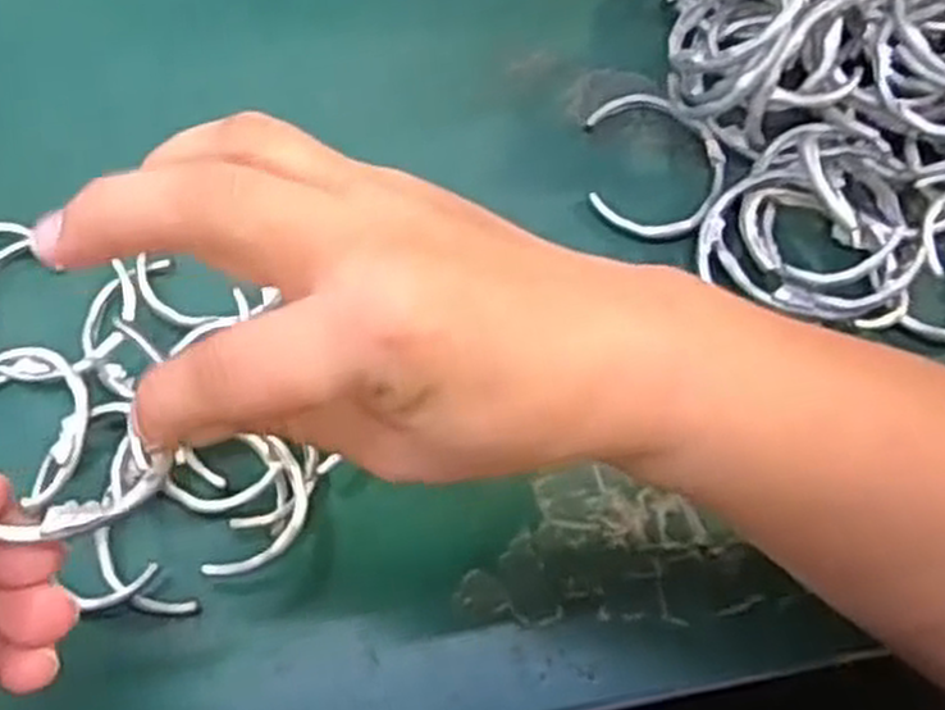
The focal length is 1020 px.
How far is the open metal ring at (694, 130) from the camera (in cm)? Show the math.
Edge pixels: (656, 93), (656, 245)
Actual size ≈ 6.3 cm
Apparent size = 245 - 93 = 152 px
Distance from the camera = focal length · actual size / apparent size = 1020 · 6.3 / 152 = 42.3 cm
